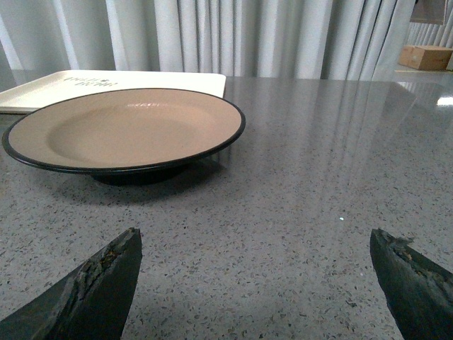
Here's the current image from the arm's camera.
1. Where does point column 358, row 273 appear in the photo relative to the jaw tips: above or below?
In the photo, point column 358, row 273 is below the jaw tips.
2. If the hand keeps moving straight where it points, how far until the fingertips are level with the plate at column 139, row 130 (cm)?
About 23.4 cm, forward only.
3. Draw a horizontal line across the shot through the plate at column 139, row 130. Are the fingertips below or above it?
In the shot, the fingertips are below the plate at column 139, row 130.
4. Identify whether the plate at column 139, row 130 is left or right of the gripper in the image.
From what I can see, left.
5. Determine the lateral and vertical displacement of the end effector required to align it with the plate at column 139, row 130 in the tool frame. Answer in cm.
The gripper should go 11.1 cm left and 5.2 cm down.
